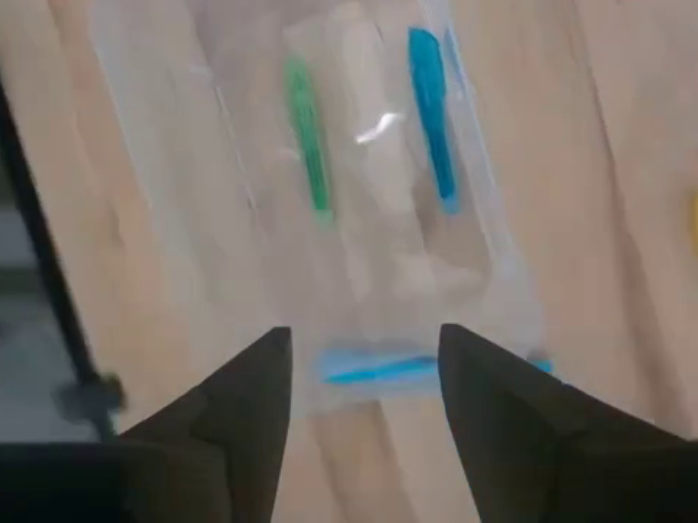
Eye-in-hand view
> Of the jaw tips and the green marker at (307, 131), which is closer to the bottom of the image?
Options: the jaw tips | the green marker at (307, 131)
the jaw tips
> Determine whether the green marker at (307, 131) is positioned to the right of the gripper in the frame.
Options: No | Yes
No
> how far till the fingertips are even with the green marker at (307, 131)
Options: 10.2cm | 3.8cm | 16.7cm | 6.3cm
16.7cm
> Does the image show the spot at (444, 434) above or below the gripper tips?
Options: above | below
below
